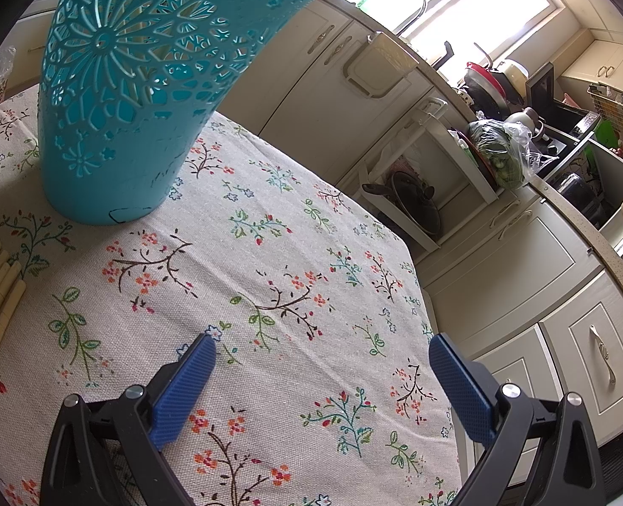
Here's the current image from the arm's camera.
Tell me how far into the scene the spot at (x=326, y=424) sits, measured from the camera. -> 135 millimetres
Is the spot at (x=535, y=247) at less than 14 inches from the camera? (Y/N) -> N
